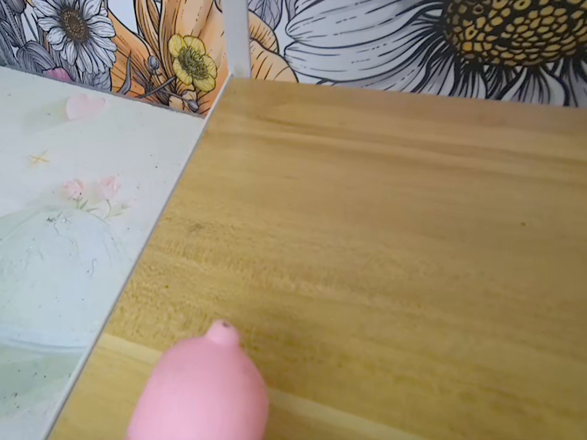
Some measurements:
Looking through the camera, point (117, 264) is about 32.9 cm away.
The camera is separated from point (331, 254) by 14.5 cm.
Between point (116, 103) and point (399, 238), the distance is 42.5 cm.
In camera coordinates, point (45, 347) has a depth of 27.6 cm.
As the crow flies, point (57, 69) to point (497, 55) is 50.6 cm.
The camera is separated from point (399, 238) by 15.1 cm.
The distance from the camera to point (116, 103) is 47.1 cm.
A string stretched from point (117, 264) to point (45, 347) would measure 8.5 cm.
